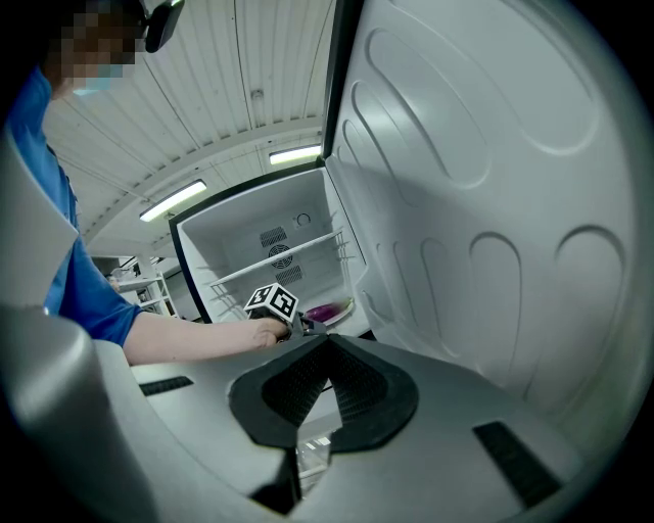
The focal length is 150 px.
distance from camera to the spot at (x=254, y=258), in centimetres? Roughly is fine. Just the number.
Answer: 49
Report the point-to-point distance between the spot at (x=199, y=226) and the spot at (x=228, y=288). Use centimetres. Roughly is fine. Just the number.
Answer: 19
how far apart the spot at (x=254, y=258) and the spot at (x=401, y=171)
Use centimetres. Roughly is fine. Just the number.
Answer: 49
